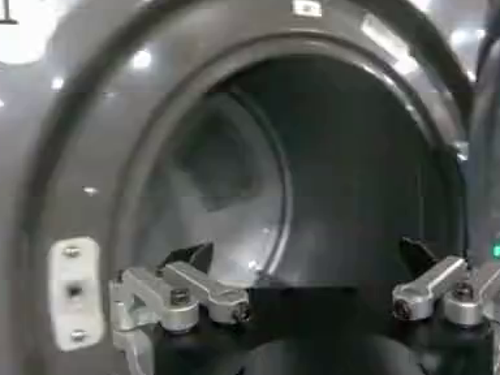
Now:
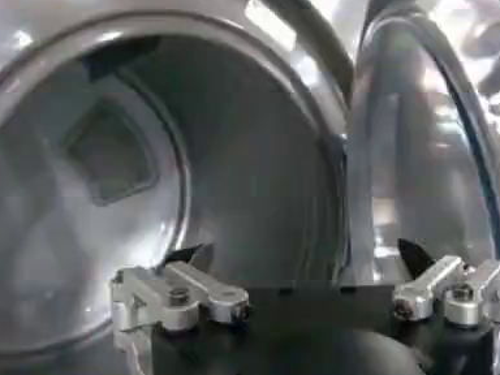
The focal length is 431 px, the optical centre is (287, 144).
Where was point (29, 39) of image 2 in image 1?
[186, 68]
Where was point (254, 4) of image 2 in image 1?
[369, 20]
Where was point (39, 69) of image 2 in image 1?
[193, 93]
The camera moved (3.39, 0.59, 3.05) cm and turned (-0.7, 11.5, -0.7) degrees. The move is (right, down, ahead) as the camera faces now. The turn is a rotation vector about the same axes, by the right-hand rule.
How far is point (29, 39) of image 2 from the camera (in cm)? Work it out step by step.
Same point in image 1: (186, 68)
Lens distortion: small
Corrected for the turn = (186, 68) rotated by (0.7, -11.5, 0.7) degrees = (90, 55)
Parallax in x = 90 - 29 = 61 px
Pixels from centre = 90 - 287 = -197 px
Depth = (focal length * move right - pixels from centre * move ahead) / parallax = (431 * 3.39 - (-197) * 3.05) / 61 = (1461.09 - (-600.85)) / 61 = 2061.94 / 61 = 33.8 cm
